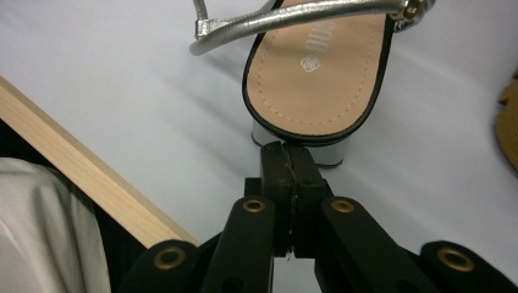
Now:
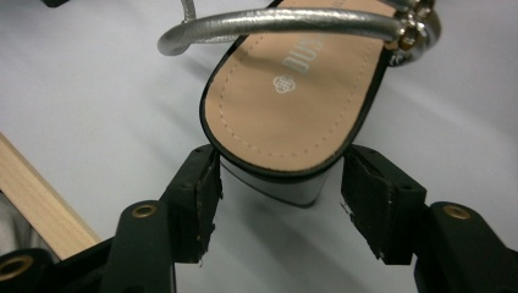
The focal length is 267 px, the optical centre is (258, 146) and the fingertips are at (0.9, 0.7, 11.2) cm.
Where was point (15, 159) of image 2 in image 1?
[52, 132]
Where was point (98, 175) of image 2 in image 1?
[126, 140]
